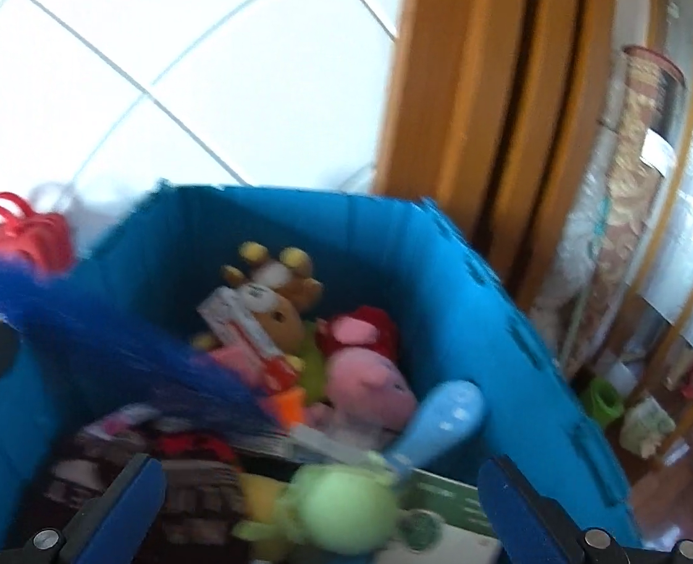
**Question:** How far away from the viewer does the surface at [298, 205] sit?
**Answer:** It's 425mm away.

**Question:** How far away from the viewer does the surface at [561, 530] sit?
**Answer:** It's 61mm away.

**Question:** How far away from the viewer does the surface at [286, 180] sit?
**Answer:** It's 584mm away.

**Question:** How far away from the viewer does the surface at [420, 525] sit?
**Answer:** It's 175mm away.

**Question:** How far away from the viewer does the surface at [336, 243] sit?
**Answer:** It's 442mm away.

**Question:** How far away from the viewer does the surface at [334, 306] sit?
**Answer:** It's 473mm away.

